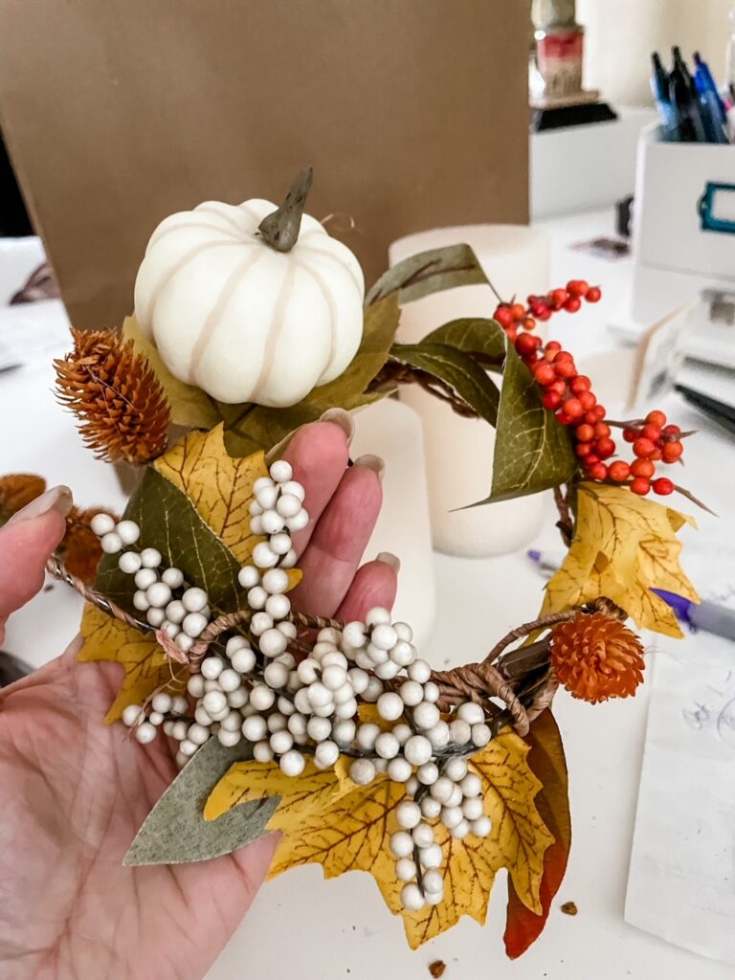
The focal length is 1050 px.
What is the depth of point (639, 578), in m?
0.344
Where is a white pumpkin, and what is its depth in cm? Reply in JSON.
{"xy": [249, 303], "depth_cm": 32.8}
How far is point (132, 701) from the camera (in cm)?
35.0
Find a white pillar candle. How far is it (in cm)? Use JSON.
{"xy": [459, 434], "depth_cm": 50.2}
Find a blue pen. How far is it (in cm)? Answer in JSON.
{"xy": [662, 98], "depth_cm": 66.1}
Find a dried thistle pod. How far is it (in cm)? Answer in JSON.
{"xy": [114, 398], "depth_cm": 31.6}
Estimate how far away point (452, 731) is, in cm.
31.0
